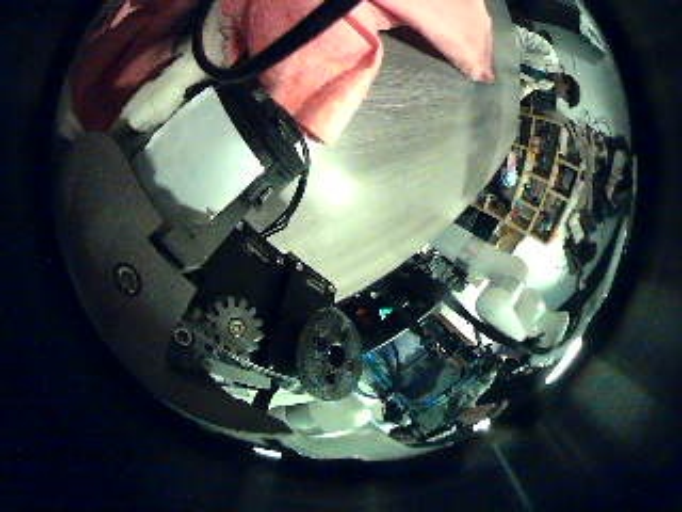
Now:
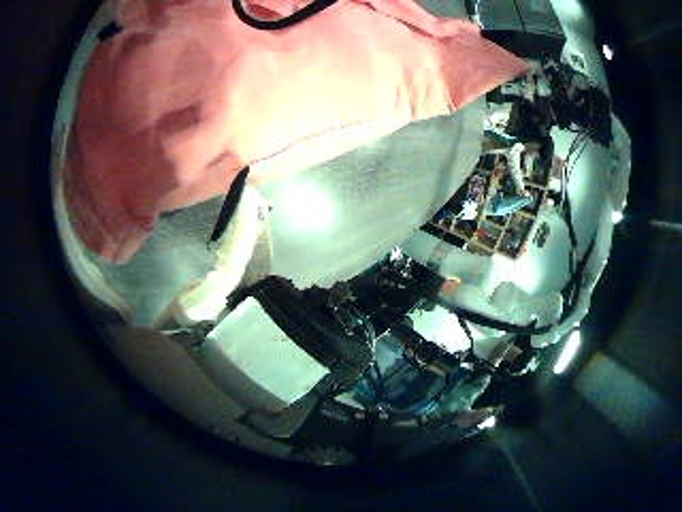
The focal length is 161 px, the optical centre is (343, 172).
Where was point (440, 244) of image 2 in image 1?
[469, 242]
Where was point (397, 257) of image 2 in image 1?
[426, 249]
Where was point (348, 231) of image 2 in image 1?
[357, 248]
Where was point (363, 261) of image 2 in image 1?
[379, 270]
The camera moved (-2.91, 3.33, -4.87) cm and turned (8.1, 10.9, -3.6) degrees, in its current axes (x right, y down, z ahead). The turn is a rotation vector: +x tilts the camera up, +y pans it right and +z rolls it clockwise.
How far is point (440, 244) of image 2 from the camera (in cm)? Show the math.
Match in image 1: (469, 242)
Lens distortion: too large to triangulate
Depth by eye ≈ 39.7 cm
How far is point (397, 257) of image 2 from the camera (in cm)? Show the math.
Match in image 1: (426, 249)
Lens distortion: too large to triangulate
Depth by eye ≈ 49.5 cm
